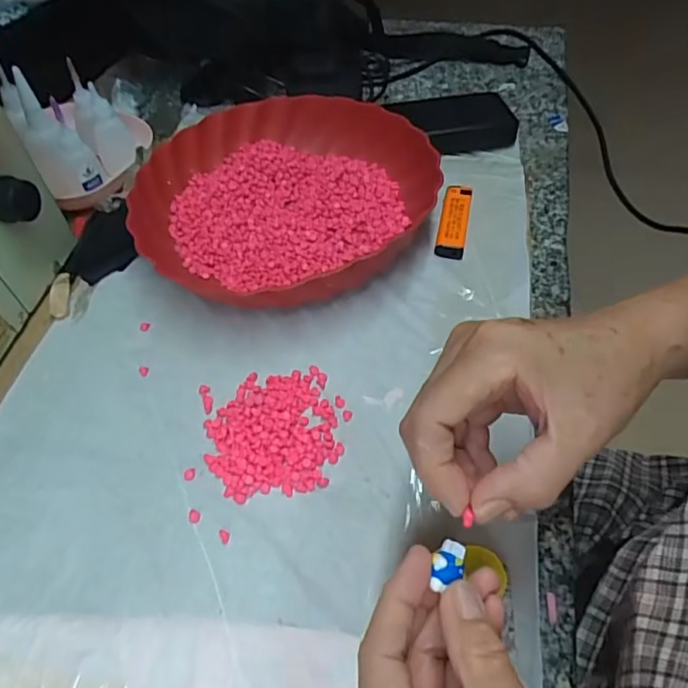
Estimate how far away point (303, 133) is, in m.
0.43
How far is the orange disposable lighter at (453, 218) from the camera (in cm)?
44.7
